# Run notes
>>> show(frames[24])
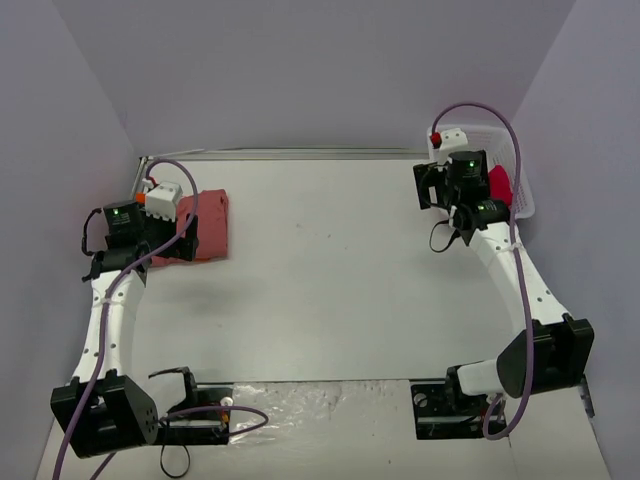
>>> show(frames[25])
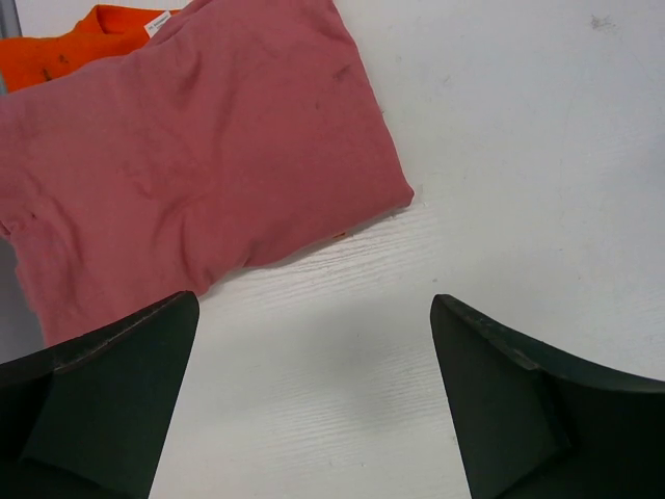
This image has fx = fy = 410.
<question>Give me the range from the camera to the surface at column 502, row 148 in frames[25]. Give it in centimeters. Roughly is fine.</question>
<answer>33 cm.</answer>
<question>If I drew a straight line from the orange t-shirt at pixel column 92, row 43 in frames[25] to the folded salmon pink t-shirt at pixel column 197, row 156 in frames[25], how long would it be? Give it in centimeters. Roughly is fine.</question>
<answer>13 cm.</answer>
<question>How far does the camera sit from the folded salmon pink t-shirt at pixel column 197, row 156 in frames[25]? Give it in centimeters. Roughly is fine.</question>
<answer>31 cm.</answer>
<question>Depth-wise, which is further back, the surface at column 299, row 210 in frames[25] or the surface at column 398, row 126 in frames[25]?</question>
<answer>The surface at column 398, row 126 in frames[25].</answer>
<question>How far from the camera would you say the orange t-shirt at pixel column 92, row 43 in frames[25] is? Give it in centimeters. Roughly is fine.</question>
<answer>32 cm.</answer>
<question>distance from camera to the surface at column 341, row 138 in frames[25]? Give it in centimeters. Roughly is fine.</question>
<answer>29 cm.</answer>
